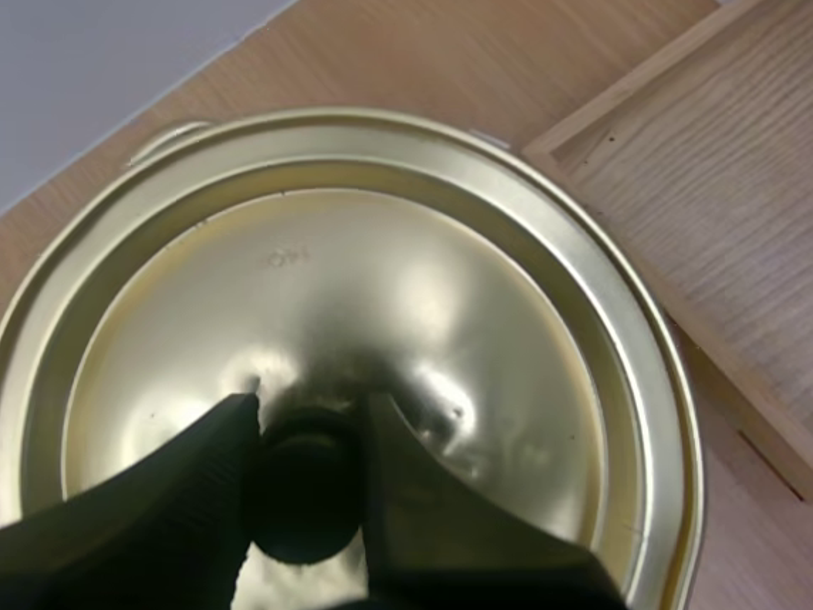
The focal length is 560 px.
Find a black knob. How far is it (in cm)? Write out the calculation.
Pixel: (304, 491)
Endpoints: (302, 410), (302, 565)
Apparent size = 565 - 410 = 155 px
Physical size ~ 3.0 cm
Depth = focal length * physical size / apparent size = 560 * 3.0 / 155 = 10.8 cm
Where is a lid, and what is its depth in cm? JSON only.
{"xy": [387, 279], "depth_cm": 13.9}
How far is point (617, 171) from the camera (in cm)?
22.7
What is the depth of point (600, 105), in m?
0.22
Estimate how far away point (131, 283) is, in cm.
14.2
